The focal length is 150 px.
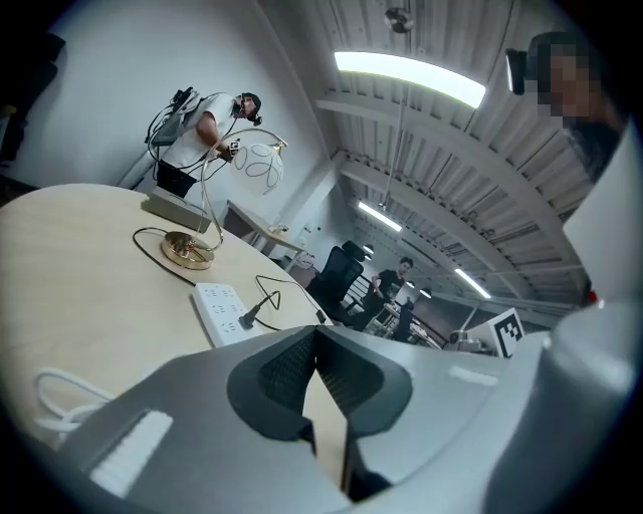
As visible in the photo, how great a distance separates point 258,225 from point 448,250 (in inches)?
160.33

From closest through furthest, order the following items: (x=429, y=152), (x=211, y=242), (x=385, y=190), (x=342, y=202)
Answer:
(x=211, y=242), (x=429, y=152), (x=385, y=190), (x=342, y=202)

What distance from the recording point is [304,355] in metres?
0.090

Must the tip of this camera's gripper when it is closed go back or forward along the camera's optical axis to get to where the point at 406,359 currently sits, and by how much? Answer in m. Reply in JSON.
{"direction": "back", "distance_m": 0.059}

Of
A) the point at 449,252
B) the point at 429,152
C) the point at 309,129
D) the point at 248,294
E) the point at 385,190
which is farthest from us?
the point at 449,252

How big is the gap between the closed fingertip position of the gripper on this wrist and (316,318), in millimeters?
461

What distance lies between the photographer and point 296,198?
2723mm

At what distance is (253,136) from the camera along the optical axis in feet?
4.552

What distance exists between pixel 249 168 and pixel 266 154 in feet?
0.154

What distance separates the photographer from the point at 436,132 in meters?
1.007

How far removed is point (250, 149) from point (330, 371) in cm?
38.7

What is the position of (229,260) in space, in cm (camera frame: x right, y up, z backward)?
(-29.8, -2.2, -46.9)

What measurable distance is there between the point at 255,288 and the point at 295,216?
241.9 cm

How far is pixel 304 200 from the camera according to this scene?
2680 mm

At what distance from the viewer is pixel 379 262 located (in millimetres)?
4359

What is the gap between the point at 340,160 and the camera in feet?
8.752

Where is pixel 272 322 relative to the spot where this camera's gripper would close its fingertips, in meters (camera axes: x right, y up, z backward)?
(-0.119, -0.116, -0.236)

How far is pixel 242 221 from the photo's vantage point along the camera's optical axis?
2100mm

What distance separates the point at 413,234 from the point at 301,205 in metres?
2.910

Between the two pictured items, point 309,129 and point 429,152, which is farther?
point 309,129

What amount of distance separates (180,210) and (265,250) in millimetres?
2386

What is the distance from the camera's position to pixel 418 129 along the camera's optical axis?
110.8cm

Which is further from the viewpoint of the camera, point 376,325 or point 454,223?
point 376,325

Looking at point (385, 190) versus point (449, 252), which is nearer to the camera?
point (385, 190)

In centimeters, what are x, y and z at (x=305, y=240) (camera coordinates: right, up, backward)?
(-30.5, 33.3, -372.1)

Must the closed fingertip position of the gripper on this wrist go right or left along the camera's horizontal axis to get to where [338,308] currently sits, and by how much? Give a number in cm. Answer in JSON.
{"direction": "right", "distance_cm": 20.6}

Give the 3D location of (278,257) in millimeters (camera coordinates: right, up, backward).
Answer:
(-849, -79, -3207)
